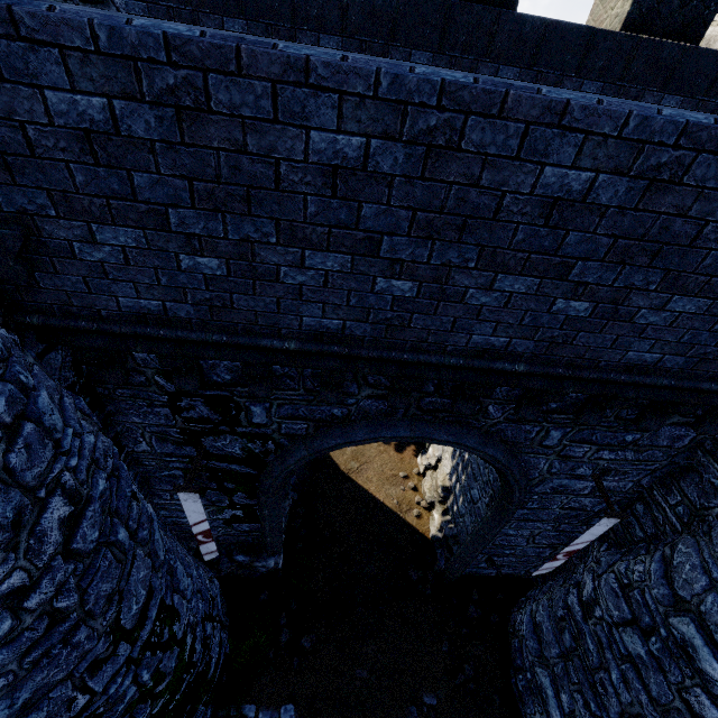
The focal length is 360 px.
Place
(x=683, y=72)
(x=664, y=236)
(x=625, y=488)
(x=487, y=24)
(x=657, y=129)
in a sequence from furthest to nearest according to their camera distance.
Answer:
(x=625, y=488), (x=683, y=72), (x=487, y=24), (x=664, y=236), (x=657, y=129)

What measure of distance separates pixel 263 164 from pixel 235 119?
0.34 m

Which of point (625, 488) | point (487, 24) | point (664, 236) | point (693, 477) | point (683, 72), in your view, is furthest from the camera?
point (625, 488)

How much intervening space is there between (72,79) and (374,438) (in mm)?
5023

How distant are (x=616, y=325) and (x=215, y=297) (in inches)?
169

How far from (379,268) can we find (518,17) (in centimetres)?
456

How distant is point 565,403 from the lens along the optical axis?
5.49 meters

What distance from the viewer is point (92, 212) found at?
311 centimetres

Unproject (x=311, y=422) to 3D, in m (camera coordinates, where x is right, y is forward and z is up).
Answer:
(-0.77, 5.78, -1.02)

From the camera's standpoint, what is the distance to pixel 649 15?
5.38 meters

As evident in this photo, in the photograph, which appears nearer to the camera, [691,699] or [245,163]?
[245,163]

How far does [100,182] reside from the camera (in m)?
2.95

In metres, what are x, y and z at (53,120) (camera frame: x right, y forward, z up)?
(-2.27, 2.66, 1.77)

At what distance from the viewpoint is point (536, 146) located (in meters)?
2.78

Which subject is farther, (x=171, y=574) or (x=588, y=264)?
(x=171, y=574)

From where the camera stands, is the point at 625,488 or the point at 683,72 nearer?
the point at 683,72

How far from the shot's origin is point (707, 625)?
17.4 ft

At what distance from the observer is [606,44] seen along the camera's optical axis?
5.12m

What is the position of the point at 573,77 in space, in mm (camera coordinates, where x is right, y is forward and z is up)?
(3217, 5375, 4208)

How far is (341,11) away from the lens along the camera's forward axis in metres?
4.89

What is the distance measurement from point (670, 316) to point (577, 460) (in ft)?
11.8

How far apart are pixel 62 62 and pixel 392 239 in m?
2.63

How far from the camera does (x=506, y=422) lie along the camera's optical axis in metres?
5.79
